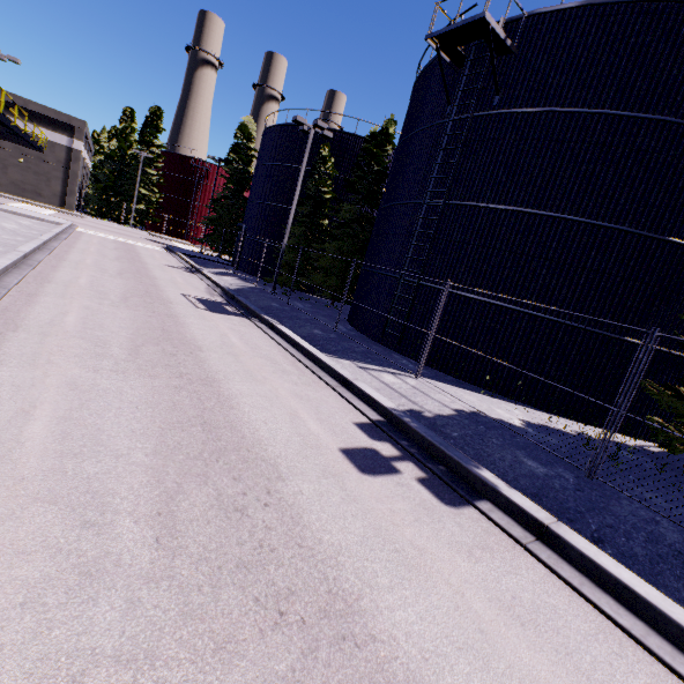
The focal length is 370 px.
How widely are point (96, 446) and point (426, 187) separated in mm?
13608

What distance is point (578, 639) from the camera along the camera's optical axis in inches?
139

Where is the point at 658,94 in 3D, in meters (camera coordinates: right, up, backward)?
(9.01, 7.06, -10.52)

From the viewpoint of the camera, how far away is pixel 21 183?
144 ft

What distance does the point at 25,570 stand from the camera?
274 cm

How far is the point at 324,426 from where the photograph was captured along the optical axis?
6.57 m

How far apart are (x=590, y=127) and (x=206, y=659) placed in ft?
48.8

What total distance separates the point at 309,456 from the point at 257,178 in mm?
31689

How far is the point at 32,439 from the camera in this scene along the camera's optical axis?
413 cm

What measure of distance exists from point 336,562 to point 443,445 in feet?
11.2

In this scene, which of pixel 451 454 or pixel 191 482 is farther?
pixel 451 454

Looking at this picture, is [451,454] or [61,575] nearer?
[61,575]

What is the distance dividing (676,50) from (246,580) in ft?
52.7

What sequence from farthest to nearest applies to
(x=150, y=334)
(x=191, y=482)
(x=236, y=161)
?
1. (x=236, y=161)
2. (x=150, y=334)
3. (x=191, y=482)

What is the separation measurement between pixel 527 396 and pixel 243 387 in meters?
9.65

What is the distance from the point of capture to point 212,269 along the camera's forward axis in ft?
96.3

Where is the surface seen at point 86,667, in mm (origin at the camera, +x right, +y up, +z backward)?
(-1569, -1996, -2271)

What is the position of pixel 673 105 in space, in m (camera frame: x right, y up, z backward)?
(9.37, 6.68, -10.44)

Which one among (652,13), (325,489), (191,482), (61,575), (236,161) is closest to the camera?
(61,575)

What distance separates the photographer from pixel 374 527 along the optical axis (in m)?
4.30

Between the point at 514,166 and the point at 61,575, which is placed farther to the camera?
the point at 514,166

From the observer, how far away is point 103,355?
22.7 feet

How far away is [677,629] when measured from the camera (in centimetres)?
375
